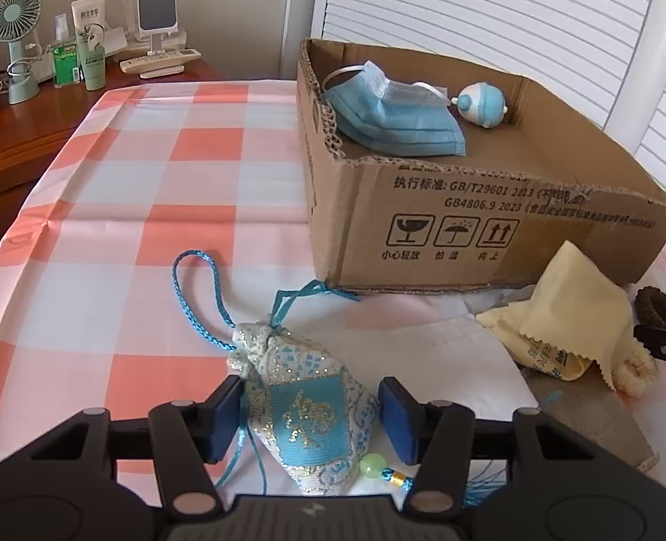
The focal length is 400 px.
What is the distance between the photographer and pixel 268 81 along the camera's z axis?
0.412m

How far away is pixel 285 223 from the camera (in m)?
0.244

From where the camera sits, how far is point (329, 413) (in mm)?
129

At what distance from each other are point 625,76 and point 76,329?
56.9 cm

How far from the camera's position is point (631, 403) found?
180 millimetres

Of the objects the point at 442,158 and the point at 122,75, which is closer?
the point at 442,158

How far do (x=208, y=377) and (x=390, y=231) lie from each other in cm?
10.4

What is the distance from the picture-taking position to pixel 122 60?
61.5 cm

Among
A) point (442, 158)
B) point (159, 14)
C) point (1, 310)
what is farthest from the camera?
point (159, 14)

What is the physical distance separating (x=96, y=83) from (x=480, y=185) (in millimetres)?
608

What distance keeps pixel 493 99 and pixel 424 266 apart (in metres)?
0.248

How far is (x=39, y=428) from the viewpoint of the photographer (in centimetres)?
12.9

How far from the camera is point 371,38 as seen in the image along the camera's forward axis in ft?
2.453

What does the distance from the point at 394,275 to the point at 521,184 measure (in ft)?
0.258

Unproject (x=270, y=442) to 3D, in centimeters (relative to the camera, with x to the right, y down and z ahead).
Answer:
(-2.1, 5.8, 12.7)

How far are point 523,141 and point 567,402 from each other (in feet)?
1.011

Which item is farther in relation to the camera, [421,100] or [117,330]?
[421,100]

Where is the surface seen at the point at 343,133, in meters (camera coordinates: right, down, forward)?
(0.009, -0.105, 0.297)

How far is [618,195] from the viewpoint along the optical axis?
0.595 ft

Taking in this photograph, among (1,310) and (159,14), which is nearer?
(1,310)

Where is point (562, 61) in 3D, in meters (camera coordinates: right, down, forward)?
(0.323, -0.293, 0.440)

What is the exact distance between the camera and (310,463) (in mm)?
123

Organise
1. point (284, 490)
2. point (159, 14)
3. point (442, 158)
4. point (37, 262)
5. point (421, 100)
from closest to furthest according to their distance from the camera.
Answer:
point (284, 490) → point (37, 262) → point (421, 100) → point (442, 158) → point (159, 14)
